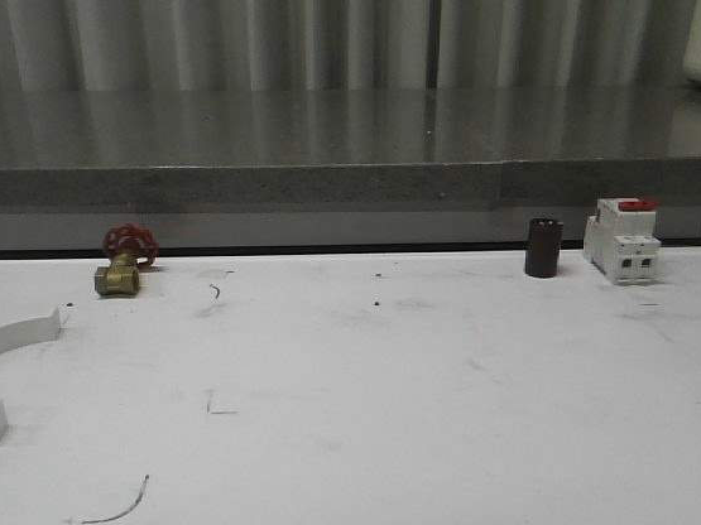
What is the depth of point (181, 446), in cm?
37.4
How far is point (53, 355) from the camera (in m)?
0.476
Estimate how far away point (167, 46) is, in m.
1.251
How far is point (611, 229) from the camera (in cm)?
57.1
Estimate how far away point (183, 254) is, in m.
0.662
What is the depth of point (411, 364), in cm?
45.5
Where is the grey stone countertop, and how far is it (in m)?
(0, 150), 1.289 m
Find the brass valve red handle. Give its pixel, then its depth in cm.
(126, 244), 60.0 cm
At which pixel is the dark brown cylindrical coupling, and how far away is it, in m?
(542, 249), 0.577 m
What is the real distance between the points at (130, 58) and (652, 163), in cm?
99.8
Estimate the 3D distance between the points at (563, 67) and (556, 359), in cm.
93.9
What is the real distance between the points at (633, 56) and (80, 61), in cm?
110.1
